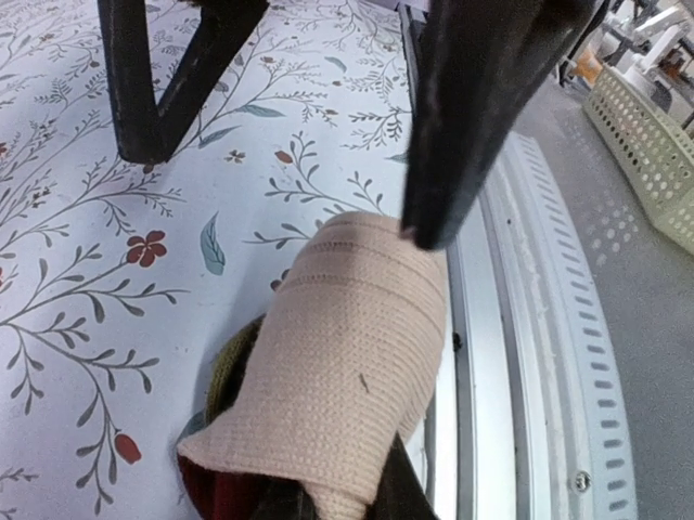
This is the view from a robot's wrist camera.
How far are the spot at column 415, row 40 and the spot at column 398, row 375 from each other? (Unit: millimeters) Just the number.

399

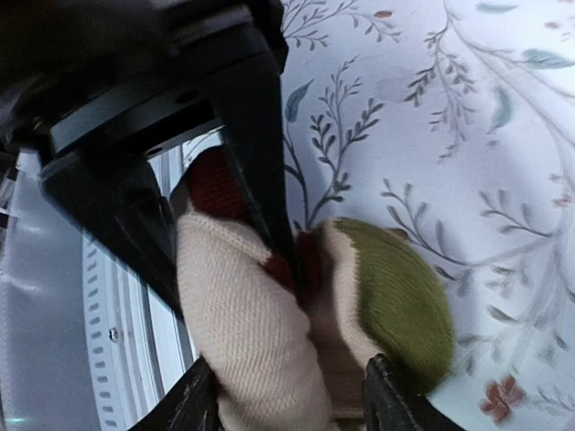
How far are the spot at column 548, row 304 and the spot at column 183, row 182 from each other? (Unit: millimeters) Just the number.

141

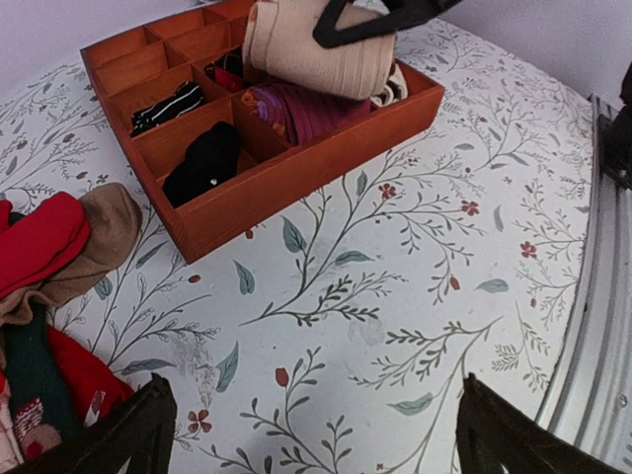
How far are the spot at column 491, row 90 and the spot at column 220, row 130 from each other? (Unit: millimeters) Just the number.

373

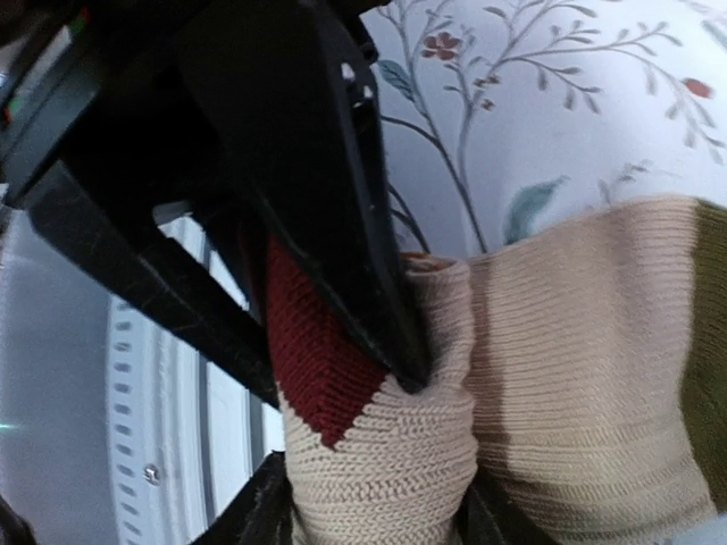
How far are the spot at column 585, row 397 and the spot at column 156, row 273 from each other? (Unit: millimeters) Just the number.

91

